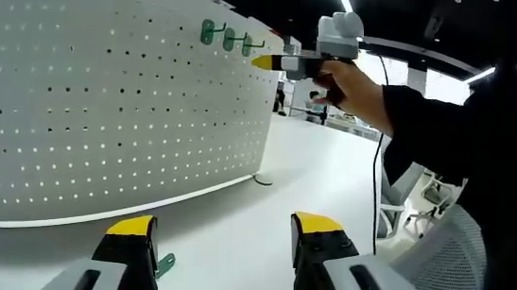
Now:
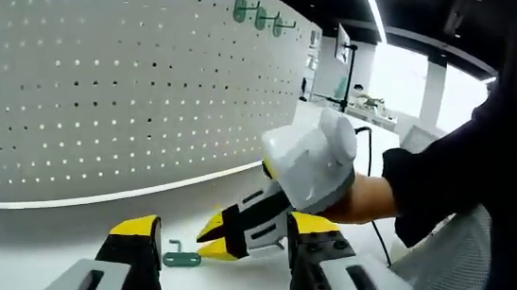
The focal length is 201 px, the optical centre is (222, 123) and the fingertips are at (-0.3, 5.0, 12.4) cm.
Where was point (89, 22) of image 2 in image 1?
[67, 48]
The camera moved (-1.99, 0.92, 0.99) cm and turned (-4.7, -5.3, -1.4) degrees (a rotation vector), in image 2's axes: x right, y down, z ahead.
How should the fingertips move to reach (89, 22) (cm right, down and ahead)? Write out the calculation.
In image 1: (67, 48)
Lens distortion: too large to triangulate
Estimated depth ≈ 17.4 cm
Right of the camera ≈ -15.5 cm
Down from the camera ≈ -11.8 cm
Offset = (right, down, depth) - fingertips = (-15.5, -11.8, 17.4) - (-0.3, 5.0, 12.4) = (-15.2, -16.8, 5.0) cm
Is that point where the fingertips would close? no
